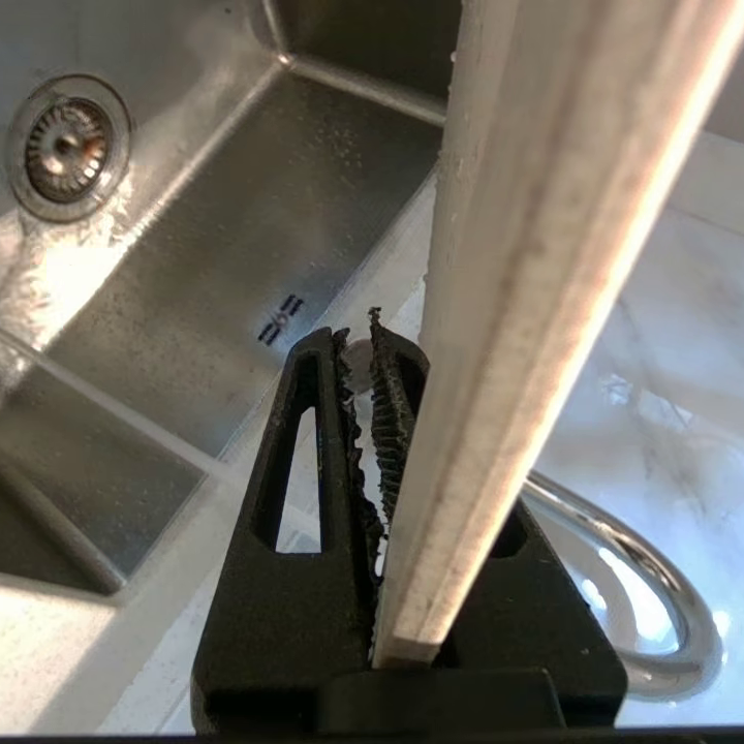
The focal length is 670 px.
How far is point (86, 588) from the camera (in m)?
0.465
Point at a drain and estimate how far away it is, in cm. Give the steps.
Pixel: (67, 151)
Endpoints: (63, 222), (71, 75)
Span in pixels = √((71 - 63)² + (222 - 75)²) = 147 px
Real span ≈ 11.3 cm
Distance = focal length · real span / span in pixels = 670 · 11.3 / 147 = 51.5 cm
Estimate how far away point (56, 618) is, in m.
0.418
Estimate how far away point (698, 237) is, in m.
0.619
